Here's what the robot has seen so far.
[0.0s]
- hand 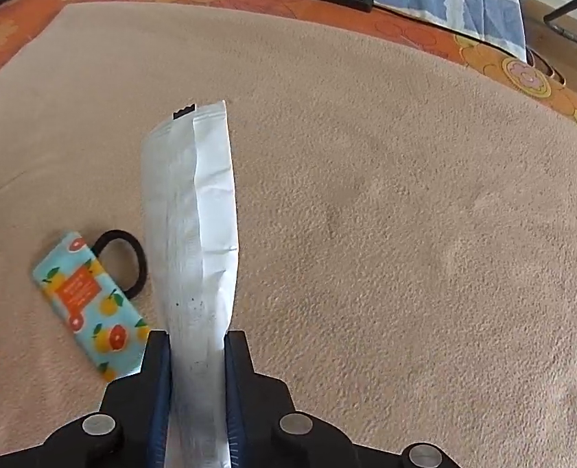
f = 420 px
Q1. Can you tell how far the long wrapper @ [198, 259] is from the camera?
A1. 112mm

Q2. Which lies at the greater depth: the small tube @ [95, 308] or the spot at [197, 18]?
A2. the spot at [197, 18]

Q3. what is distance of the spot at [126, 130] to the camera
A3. 272mm

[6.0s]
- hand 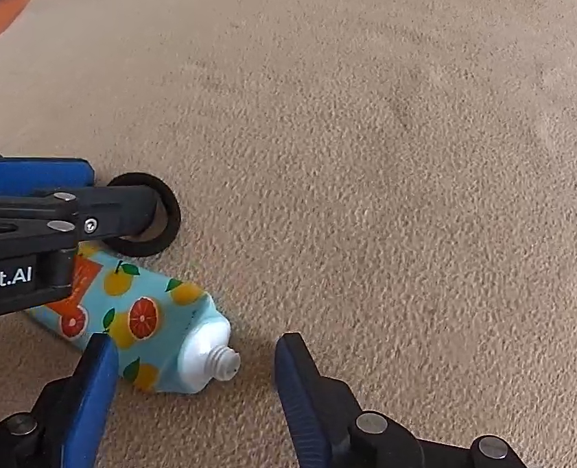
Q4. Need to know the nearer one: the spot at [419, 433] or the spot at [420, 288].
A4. the spot at [419, 433]

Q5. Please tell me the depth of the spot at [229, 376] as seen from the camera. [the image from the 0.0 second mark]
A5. 98mm

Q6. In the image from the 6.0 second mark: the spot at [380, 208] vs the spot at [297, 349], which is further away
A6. the spot at [380, 208]

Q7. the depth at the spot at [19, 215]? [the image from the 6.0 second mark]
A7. 91mm

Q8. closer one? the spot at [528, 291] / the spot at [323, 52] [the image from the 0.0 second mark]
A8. the spot at [528, 291]

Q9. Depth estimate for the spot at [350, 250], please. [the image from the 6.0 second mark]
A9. 144mm

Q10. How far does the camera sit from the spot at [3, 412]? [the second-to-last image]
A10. 166mm

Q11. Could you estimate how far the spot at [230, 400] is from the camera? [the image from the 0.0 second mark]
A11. 92mm

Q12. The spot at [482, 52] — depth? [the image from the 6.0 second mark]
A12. 203mm

